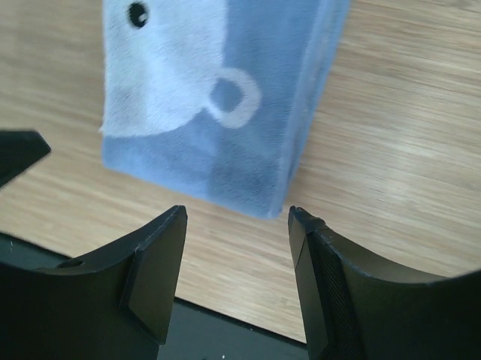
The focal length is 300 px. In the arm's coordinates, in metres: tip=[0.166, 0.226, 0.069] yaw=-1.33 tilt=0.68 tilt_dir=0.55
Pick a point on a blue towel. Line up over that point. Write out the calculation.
Blue towel: pixel (214, 82)
Spot straight below the gripper: (251, 195)
Offset right in the image ≈ -0.024 m
Offset up in the image ≈ 0.068 m
Image right, in the arm's axes = (cos(yaw), sin(yaw)) = (cos(-1.33), sin(-1.33)) = (0.238, -0.971)
Image up, in the arm's axes = (-sin(yaw), cos(yaw)) = (0.971, 0.238)
Move = offset right × image right + offset up × image up = -0.024 × (0.238, -0.971) + 0.068 × (0.971, 0.238) = (0.060, 0.039) m
Goal = tip + move = (0.166, 0.226) + (0.060, 0.039) = (0.226, 0.265) m
Distance to move = √(0.060² + 0.039²) = 0.072 m
Lined up before moving (within 0.02 m)? 0.072 ≥ 0.02, so no
